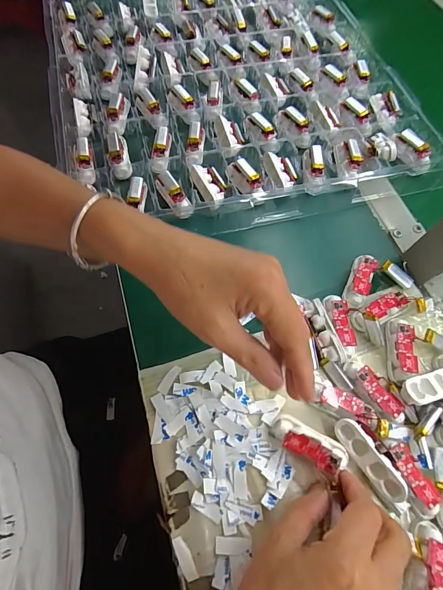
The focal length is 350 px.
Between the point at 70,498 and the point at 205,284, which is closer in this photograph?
the point at 205,284

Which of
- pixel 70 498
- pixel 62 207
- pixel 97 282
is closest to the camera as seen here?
pixel 62 207

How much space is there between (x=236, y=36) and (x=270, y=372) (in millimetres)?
491

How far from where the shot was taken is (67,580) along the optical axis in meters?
0.358

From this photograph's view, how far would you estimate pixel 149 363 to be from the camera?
0.330m

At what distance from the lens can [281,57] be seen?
47.5 centimetres

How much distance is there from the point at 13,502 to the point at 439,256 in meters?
0.448

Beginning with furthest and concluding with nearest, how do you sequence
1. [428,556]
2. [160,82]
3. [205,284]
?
[160,82] > [428,556] > [205,284]

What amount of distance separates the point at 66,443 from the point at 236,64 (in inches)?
20.82

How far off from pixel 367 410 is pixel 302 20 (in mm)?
574

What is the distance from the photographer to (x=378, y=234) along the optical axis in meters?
0.405

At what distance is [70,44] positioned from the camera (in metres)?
0.454

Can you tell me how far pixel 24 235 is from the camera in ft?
0.921

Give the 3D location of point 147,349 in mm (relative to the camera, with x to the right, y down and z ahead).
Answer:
(-70, 48, 331)

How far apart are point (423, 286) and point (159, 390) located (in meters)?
0.289

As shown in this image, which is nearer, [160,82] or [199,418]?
[199,418]

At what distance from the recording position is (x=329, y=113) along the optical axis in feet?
1.464

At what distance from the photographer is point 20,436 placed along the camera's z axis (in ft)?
1.170

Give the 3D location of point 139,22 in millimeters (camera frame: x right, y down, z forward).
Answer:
(-127, -421, 489)

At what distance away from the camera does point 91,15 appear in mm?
499

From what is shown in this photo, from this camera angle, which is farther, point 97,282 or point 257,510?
point 97,282

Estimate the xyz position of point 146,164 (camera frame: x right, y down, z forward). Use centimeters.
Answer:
(-8.5, -14.9, 37.9)

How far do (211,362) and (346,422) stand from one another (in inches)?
4.81
